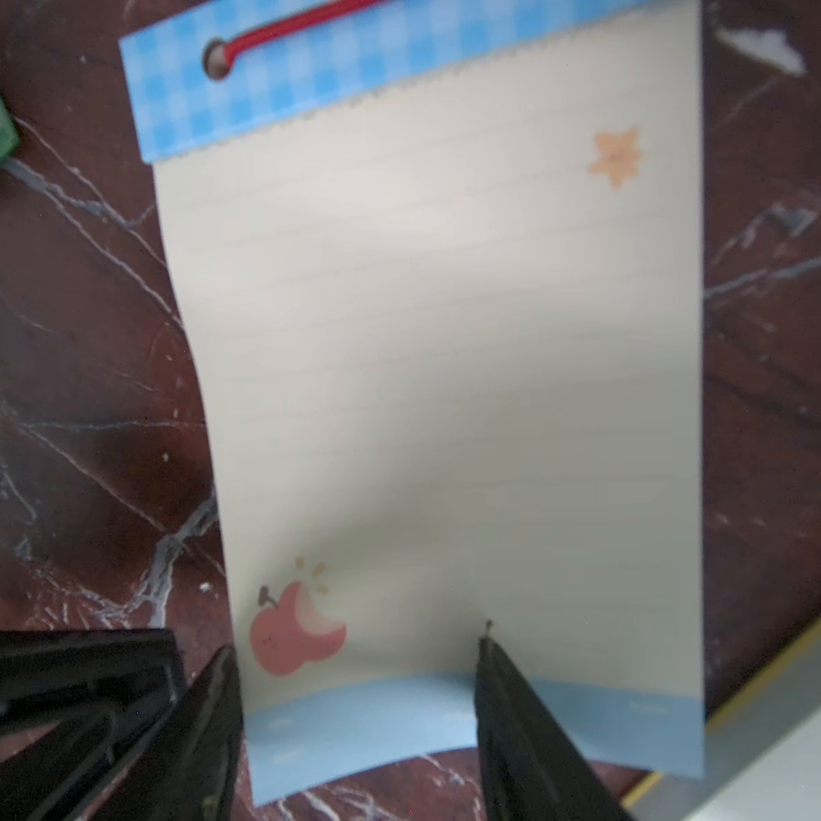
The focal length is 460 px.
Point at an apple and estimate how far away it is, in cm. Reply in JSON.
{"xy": [295, 637], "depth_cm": 10.1}
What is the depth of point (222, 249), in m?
0.09
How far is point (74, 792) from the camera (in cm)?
9.2
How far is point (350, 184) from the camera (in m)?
0.08
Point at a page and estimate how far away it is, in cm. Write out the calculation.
Position in the image: (436, 258)
Edges: (425, 76), (469, 745)
Size in the image = sqrt((469 - 425)^2 + (745 - 76)^2) = 670 px
Real size ≈ 12.2 cm
Depth = focal length * real size / size in the image = 460 * 12.2 / 670 = 8.4 cm
